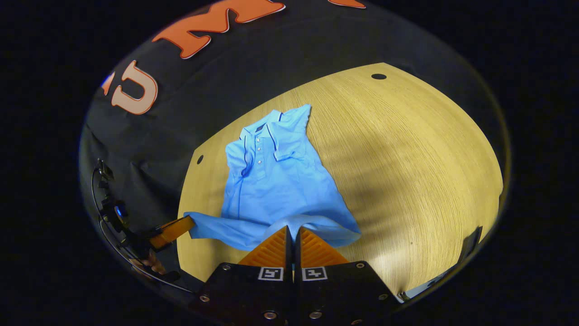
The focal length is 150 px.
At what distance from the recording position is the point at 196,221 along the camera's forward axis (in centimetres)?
22.9

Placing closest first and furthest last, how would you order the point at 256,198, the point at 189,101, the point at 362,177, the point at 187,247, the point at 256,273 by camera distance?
the point at 256,273, the point at 362,177, the point at 256,198, the point at 187,247, the point at 189,101

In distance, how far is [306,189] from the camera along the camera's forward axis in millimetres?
258

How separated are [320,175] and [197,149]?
0.725 meters

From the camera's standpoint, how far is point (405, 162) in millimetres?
191

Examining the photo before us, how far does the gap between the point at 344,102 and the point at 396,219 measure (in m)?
0.336

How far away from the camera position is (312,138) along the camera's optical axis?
0.324m

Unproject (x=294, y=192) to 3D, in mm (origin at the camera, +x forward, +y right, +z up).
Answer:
(265, 7, -54)

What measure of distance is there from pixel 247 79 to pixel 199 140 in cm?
45.5

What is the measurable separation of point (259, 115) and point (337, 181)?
0.425m

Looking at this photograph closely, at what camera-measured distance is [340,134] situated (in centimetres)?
29.1

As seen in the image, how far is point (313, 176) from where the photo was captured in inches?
10.38

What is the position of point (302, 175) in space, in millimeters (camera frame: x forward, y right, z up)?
(276, 24, -19)

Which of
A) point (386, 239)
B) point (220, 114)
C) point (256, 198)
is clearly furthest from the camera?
point (220, 114)

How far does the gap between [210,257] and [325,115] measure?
0.530m

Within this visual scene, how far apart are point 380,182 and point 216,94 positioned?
1.951 ft

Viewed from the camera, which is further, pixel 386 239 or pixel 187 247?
pixel 187 247

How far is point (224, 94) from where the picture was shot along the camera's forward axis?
45.4 centimetres

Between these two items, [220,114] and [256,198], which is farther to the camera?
[220,114]

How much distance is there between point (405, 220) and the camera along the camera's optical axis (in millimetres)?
151

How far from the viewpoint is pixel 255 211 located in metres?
0.284

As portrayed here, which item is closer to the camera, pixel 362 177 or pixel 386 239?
pixel 386 239

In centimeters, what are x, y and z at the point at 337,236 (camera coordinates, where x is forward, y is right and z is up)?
(14.1, 5.3, -9.0)
